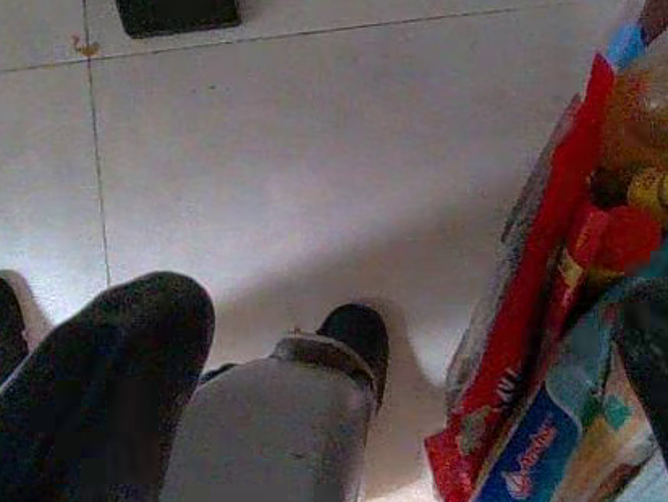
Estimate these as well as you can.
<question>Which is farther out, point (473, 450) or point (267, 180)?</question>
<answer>Point (267, 180)</answer>
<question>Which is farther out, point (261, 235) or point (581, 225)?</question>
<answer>Point (261, 235)</answer>
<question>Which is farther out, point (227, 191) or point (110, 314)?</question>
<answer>Point (227, 191)</answer>
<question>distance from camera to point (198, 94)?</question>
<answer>Roughly 656 millimeters</answer>
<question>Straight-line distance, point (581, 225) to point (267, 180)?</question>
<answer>Roughly 434 millimeters</answer>
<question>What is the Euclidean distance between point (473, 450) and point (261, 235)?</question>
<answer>Roughly 395 millimeters</answer>
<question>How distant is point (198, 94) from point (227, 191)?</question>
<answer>Roughly 101 millimeters</answer>
